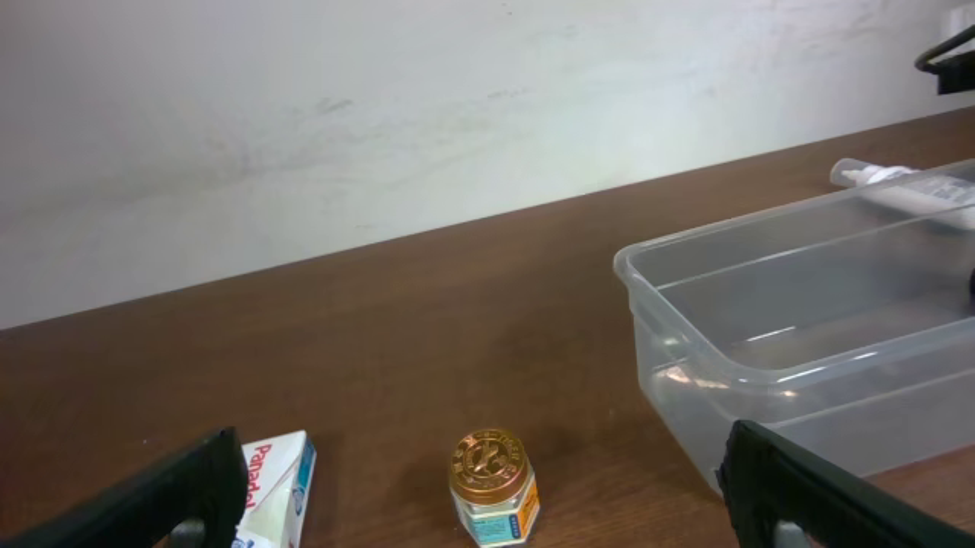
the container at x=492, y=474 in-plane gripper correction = right by 2mm, then down by 117mm
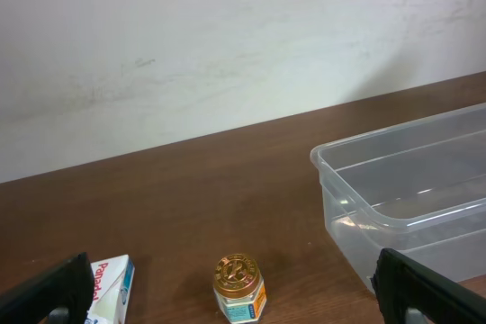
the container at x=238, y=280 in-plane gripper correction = right by 2mm, then down by 117mm
